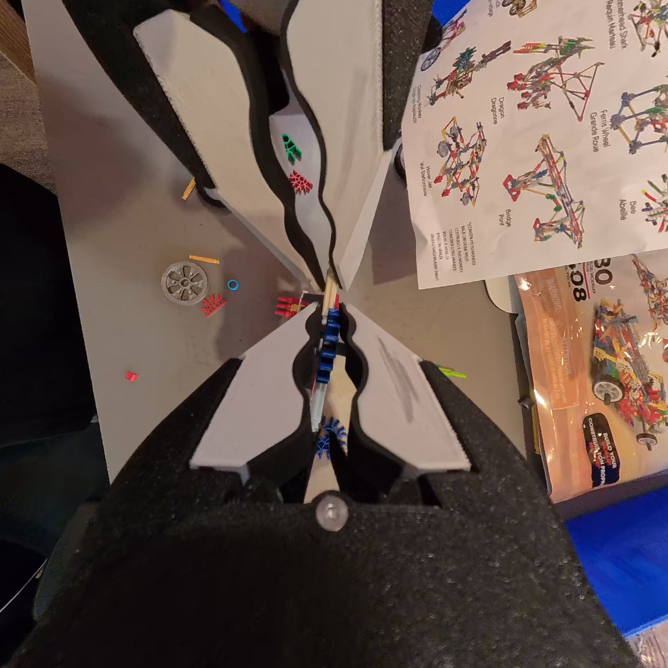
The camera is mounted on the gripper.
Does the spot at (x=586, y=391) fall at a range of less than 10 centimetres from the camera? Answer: no
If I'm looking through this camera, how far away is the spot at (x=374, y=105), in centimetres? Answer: 8.1
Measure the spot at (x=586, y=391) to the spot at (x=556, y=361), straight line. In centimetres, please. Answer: 4.7
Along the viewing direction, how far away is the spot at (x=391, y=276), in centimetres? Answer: 27.2
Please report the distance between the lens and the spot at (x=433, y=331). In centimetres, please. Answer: 27.6
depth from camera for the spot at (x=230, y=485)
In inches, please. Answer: 2.3
